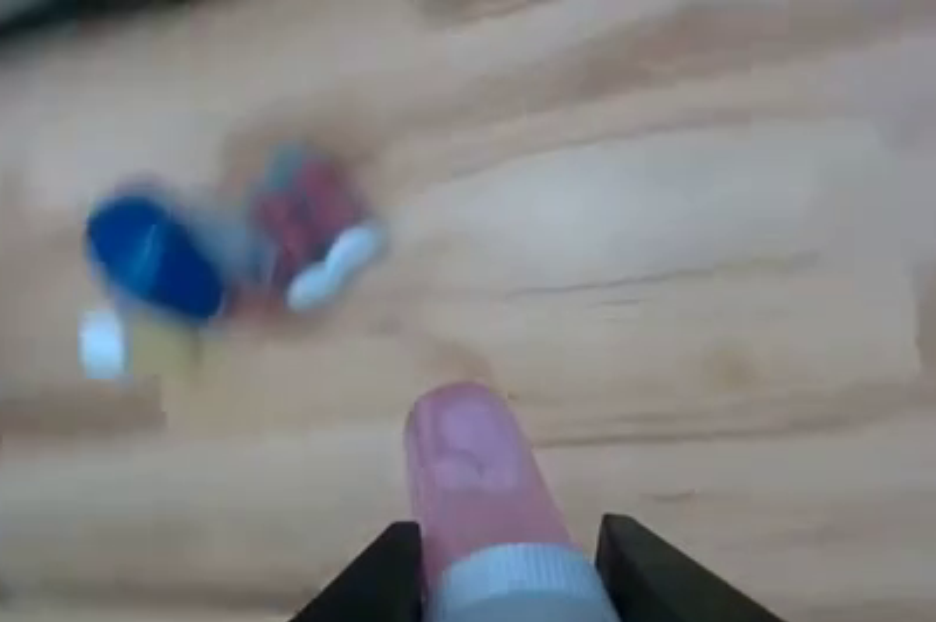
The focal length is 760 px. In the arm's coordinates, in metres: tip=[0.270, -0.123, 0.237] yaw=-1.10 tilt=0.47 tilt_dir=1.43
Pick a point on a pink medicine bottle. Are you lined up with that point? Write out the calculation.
Pink medicine bottle: at (490, 585)
Where the gripper would land: (492, 554)
Gap right in the image: about 0.007 m
Gap up in the image: about 0.002 m
Image right, in the arm's axes = (cos(yaw), sin(yaw)) = (cos(-1.10), sin(-1.10)) = (0.454, -0.891)
Image up, in the arm's axes = (-sin(yaw), cos(yaw)) = (0.891, 0.454)
Move = gap right * image right + gap up * image up = 0.007 * (0.454, -0.891) + 0.002 * (0.891, 0.454) = (0.005, -0.005) m
Target = tip + move = (0.270, -0.123) + (0.005, -0.005) = (0.275, -0.128) m
Distance to move = sqrt(0.005^2 + (-0.005)^2) = 0.007 m
Lined up (within 0.02 m)? 0.007 < 0.02, so yes
